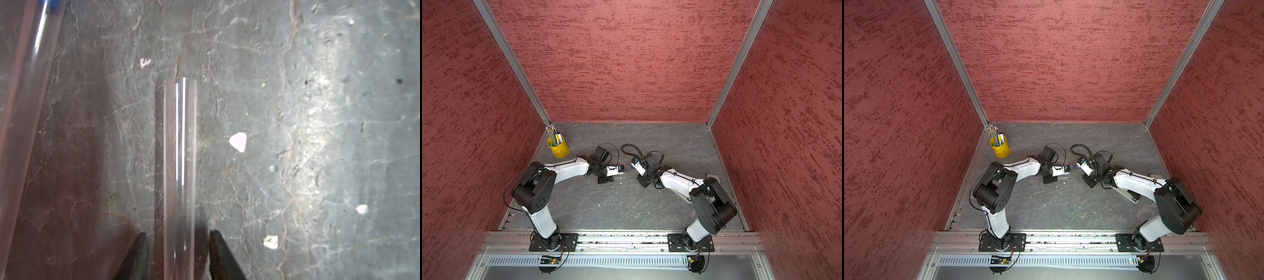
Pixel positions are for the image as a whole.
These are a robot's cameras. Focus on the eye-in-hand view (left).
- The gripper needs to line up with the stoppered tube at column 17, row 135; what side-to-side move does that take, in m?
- Roughly 0.089 m to the left for the stoppered tube at column 17, row 135.
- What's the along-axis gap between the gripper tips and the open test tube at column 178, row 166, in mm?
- Around 20 mm forward.
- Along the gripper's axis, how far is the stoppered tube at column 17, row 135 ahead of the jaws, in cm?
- 3.5 cm more.
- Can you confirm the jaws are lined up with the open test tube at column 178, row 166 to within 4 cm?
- Yes.
